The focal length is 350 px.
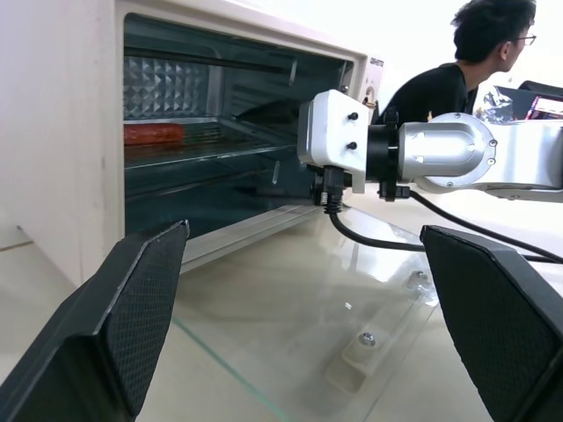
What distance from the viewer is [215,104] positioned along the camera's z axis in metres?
0.476

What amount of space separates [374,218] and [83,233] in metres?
0.305

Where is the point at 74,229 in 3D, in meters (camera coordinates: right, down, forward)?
(-0.126, 0.011, 0.209)

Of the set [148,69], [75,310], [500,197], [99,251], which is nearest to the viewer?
[75,310]

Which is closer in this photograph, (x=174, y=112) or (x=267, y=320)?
(x=267, y=320)

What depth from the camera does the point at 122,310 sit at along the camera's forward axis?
6.2 centimetres

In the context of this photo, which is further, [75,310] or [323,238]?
[323,238]

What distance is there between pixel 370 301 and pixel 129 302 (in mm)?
248

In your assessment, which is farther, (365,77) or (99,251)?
(365,77)

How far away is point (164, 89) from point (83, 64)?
0.284 metres

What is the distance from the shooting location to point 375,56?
1.130 ft

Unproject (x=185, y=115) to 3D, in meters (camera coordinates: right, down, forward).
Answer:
(-0.128, -0.128, 0.460)

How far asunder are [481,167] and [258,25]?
0.187 meters

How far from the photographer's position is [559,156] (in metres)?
0.245

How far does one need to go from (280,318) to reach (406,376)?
3.66 inches

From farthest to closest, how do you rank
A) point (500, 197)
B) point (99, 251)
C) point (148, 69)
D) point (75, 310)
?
point (148, 69)
point (500, 197)
point (99, 251)
point (75, 310)

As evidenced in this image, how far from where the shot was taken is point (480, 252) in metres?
0.075

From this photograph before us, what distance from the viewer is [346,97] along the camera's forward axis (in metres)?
0.221

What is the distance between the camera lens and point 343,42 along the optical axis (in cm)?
28.4

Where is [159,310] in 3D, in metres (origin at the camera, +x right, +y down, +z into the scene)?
(-0.027, 0.022, 0.076)

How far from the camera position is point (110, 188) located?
182 millimetres

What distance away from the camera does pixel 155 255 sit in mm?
76

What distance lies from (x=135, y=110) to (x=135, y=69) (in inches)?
1.85
